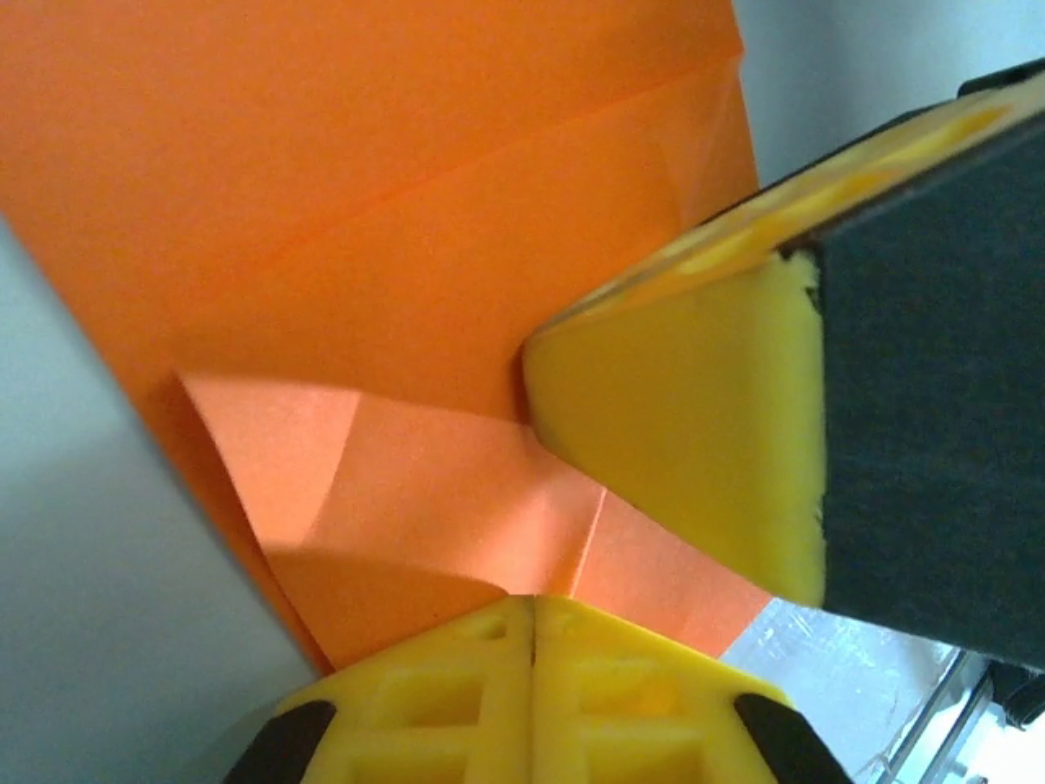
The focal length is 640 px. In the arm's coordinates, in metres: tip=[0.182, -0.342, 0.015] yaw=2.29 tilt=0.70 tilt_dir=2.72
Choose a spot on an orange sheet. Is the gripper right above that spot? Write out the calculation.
Orange sheet: at (343, 196)
Going straight down, the gripper lands at: (528, 626)
Offset right in the image ~ -0.025 m
Offset up in the image ~ 0.059 m
Image right, in the arm's axes = (cos(yaw), sin(yaw)) = (cos(2.29), sin(2.29)) = (-0.659, 0.752)
Image up, in the arm's axes = (-sin(yaw), cos(yaw)) = (-0.752, -0.659)
Move = offset right * image right + offset up * image up = -0.025 * (-0.659, 0.752) + 0.059 * (-0.752, -0.659) = (-0.028, -0.058) m
Target = tip + move = (0.182, -0.342) + (-0.028, -0.058) = (0.154, -0.400) m
Length of the move = sqrt((-0.028)**2 + (-0.058)**2) = 0.064 m
Lined up (within 0.02 m)? 0.064 >= 0.02, so no
